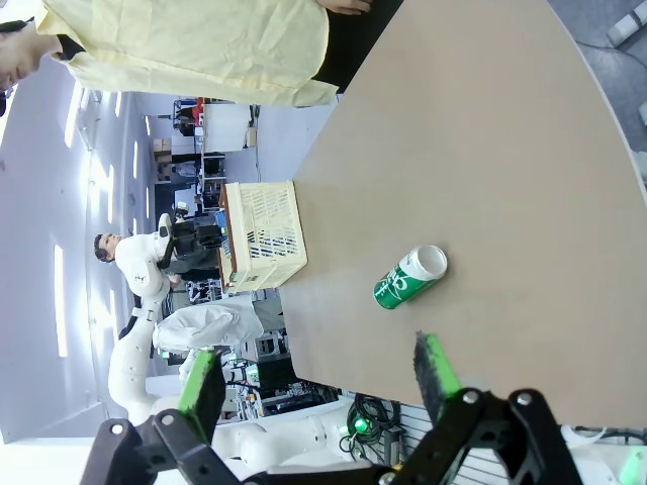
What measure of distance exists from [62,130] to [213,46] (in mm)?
3929

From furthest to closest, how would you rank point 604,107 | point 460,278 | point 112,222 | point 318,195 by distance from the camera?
point 112,222 > point 318,195 > point 460,278 > point 604,107

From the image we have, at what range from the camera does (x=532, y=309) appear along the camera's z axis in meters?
0.338

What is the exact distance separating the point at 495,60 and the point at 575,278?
24.9cm

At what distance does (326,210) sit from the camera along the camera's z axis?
840 millimetres

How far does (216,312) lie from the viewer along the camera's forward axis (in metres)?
2.143

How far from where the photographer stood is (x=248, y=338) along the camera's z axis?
2226 millimetres

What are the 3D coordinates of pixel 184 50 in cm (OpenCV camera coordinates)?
(-28.1, -40.6, 62.4)

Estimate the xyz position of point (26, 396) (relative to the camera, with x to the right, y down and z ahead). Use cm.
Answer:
(-223.6, 110.6, 192.3)

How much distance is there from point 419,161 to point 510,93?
0.185 m

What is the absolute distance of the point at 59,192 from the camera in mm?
3179

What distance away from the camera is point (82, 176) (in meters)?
3.866

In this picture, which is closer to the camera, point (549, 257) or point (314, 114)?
point (549, 257)

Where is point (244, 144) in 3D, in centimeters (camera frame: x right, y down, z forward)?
(-89.1, -118.8, 393.3)

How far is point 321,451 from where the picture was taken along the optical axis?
0.986m

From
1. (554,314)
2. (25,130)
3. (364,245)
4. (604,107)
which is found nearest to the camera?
(604,107)

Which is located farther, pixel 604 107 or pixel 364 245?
pixel 364 245

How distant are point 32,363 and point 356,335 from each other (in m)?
2.873

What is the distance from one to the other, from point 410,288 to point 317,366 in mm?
609

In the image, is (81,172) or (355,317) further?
(81,172)

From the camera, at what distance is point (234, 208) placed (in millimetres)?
950

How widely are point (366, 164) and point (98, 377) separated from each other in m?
4.165

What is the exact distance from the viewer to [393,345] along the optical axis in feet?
2.005
